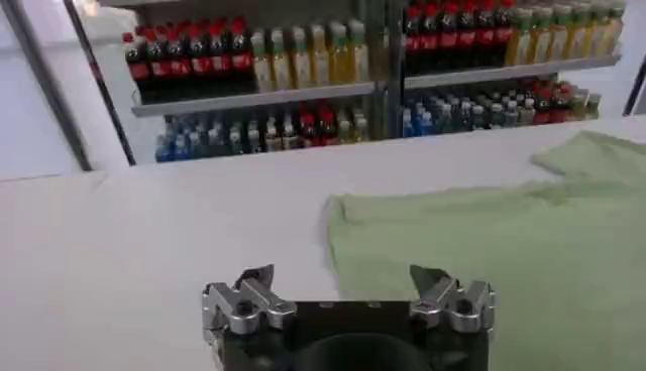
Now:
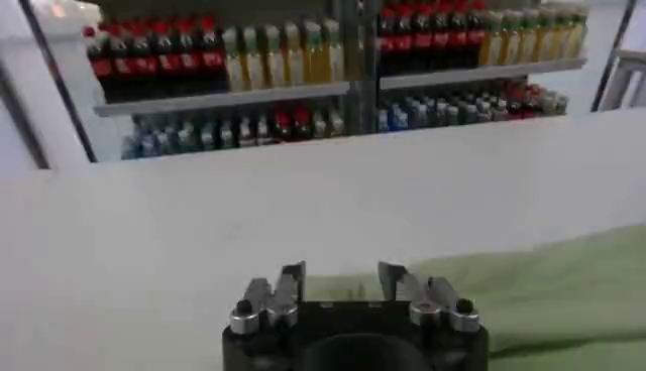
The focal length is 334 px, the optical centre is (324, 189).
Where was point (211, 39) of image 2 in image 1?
[240, 42]
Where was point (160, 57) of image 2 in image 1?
[192, 60]
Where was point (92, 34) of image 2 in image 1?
[130, 40]
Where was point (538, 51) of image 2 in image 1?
[569, 49]
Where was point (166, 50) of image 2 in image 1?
[197, 53]
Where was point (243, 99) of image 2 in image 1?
[270, 99]
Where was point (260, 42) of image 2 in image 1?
[287, 44]
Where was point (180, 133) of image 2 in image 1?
[209, 132]
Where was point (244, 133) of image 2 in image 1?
[270, 132]
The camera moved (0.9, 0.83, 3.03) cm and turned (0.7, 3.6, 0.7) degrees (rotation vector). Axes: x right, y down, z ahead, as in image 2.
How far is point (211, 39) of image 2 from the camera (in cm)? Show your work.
Match in image 1: (240, 42)
Lens distortion: small
Without the rotation = (240, 42) rotated by (-0.7, -3.6, -0.7) degrees = (216, 45)
Disparity in y = 45 - 39 = 6 px, too small to triangulate
Depth by eye: about 111.5 cm
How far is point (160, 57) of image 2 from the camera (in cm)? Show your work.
Match in image 1: (192, 60)
Lens distortion: small
Without the rotation = (192, 60) rotated by (-0.7, -3.6, -0.7) degrees = (166, 63)
Disparity in x = 166 - 160 = 6 px, too small to triangulate
Depth by eye: about 110.3 cm
